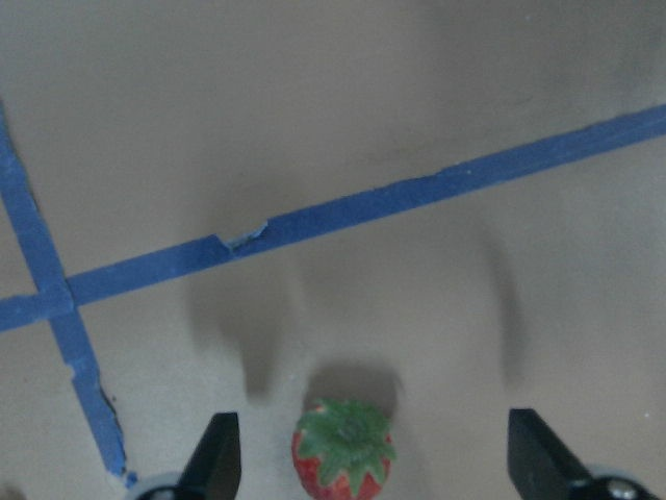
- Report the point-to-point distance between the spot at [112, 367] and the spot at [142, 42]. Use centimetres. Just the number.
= 10
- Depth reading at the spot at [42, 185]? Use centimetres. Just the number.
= 15
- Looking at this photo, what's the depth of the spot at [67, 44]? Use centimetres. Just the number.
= 14
